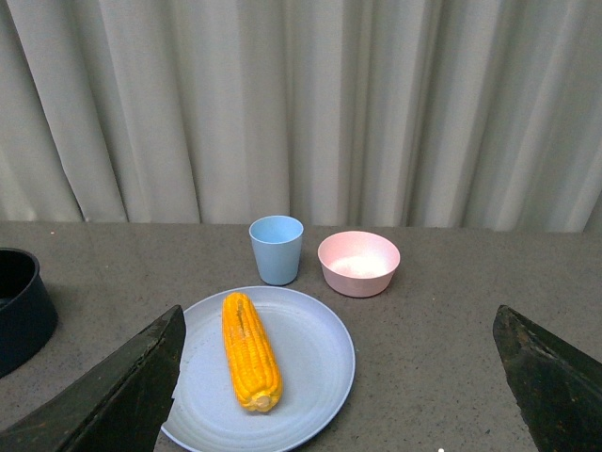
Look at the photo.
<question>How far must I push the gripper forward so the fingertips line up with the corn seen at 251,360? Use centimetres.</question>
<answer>18.3 centimetres</answer>
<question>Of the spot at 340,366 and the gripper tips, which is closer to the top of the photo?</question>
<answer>the gripper tips</answer>
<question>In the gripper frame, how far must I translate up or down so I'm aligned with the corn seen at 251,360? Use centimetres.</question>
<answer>down: 22.9 centimetres</answer>
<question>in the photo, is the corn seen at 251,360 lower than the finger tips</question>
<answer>yep</answer>
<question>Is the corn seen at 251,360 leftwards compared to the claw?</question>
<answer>yep</answer>
